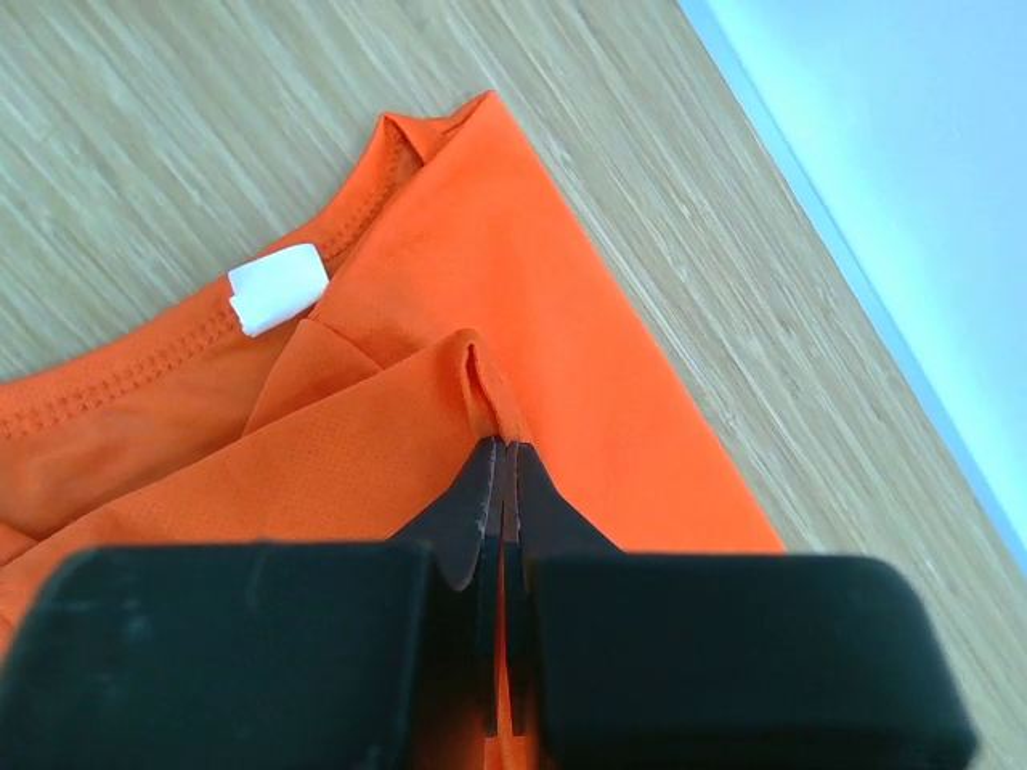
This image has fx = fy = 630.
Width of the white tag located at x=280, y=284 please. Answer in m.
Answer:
Approximately 0.017 m
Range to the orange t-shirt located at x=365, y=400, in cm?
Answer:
Approximately 16.7 cm
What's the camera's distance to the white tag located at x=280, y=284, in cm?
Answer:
Approximately 17.0 cm
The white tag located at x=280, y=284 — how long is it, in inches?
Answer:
Approximately 1.1 in
